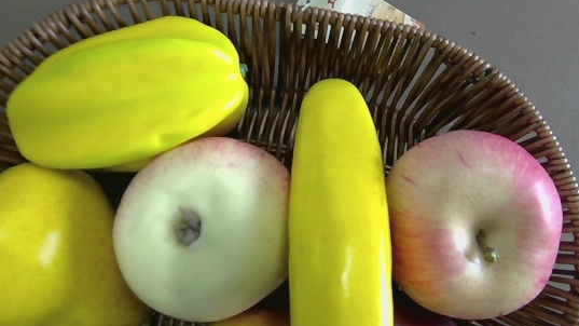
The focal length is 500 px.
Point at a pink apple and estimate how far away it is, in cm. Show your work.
Pixel: (476, 207)
Edges: (469, 131), (483, 317)
Size in pixels = sqrt((483 - 469)^2 + (317 - 131)^2) = 187 px
Actual size: about 7.7 cm
Distance = focal length * actual size / size in pixels = 500 * 7.7 / 187 = 20.6 cm
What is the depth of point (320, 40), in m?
0.249
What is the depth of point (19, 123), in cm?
20.9
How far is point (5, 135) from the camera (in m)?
0.241
